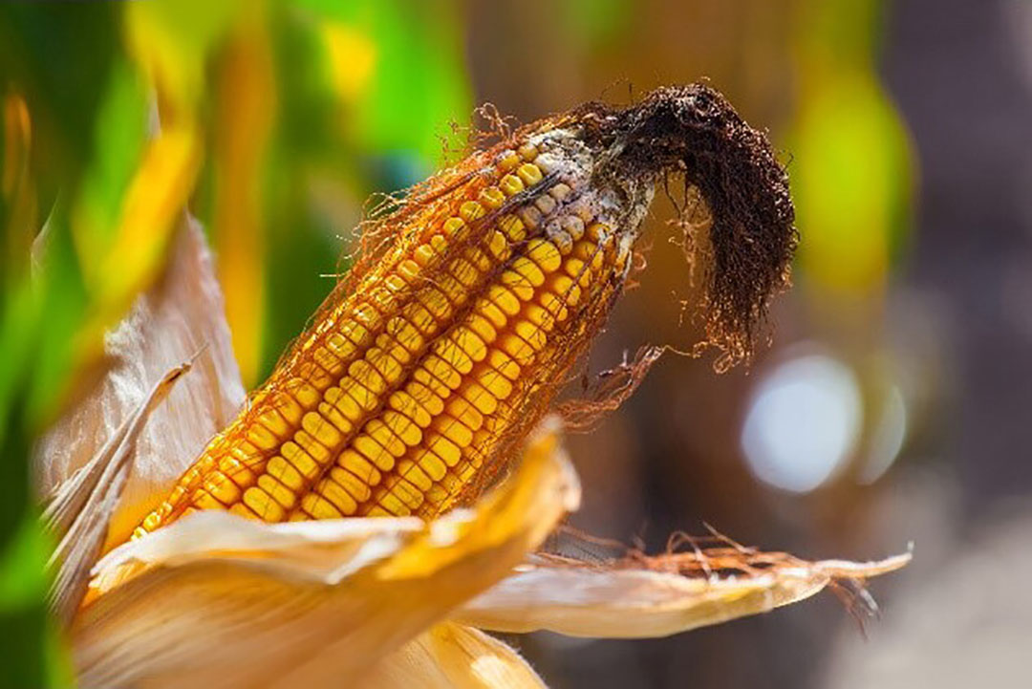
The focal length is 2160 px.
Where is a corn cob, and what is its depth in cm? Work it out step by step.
Location: (486, 312)
Edge pixels: (136, 534), (744, 127)
Size in the image = √((744 − 136)² + (534 − 127)²) = 732 px
True size ≈ 16.5 cm
Depth = focal length × true size / size in the image = 2160 × 16.5 / 732 = 48.7 cm
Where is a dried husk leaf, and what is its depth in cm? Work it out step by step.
Location: (647, 598)
Edge pixels: (452, 616), (907, 561)
Size in the image = √((907 − 452)² + (616 − 561)²) = 458 px
True size ≈ 9.9 cm
Depth = focal length × true size / size in the image = 2160 × 9.9 / 458 = 46.7 cm
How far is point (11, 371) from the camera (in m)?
0.421
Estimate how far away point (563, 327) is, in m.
0.490
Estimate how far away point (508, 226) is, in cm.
48.4
